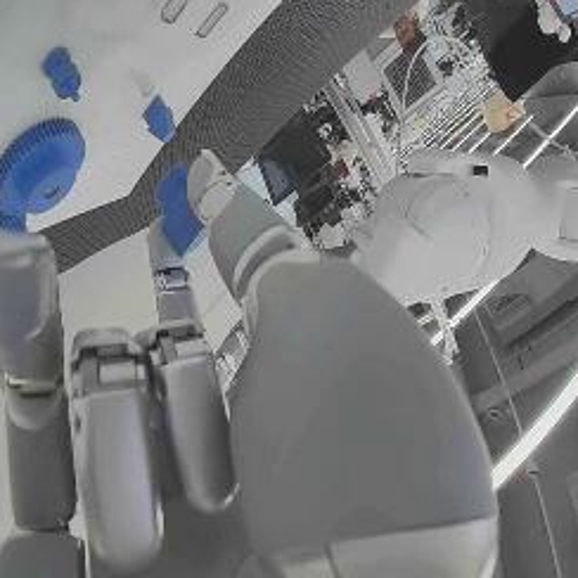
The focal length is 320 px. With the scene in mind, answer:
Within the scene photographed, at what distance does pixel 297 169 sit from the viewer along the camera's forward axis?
1749 millimetres

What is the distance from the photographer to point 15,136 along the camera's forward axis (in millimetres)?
121

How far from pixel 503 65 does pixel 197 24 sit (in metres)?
3.116

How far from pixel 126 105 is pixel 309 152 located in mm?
1627

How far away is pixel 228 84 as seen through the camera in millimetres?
291

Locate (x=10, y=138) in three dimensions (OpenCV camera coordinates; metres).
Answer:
(-0.143, -0.065, 0.119)

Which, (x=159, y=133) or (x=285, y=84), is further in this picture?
(x=285, y=84)

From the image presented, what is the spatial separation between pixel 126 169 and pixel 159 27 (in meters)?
0.151

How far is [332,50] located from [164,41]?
33.7 centimetres

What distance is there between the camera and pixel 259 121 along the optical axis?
0.471 metres

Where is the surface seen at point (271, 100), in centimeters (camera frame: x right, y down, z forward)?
(-2.2, -21.5, 42.6)

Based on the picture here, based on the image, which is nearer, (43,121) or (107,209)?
(43,121)

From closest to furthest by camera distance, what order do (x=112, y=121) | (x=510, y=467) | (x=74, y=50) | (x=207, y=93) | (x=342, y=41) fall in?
(x=74, y=50) < (x=112, y=121) < (x=207, y=93) < (x=342, y=41) < (x=510, y=467)

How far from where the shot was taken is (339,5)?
302mm

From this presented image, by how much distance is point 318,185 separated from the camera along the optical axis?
67.46 inches

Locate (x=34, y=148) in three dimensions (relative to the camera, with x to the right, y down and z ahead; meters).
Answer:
(-0.134, -0.062, 0.129)

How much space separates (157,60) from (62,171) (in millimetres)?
82

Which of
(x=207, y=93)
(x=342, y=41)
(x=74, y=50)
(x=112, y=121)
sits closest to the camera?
(x=74, y=50)

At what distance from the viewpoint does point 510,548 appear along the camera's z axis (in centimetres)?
169.2

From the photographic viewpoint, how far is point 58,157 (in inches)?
5.75

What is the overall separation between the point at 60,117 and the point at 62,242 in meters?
0.172

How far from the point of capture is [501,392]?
8.754ft
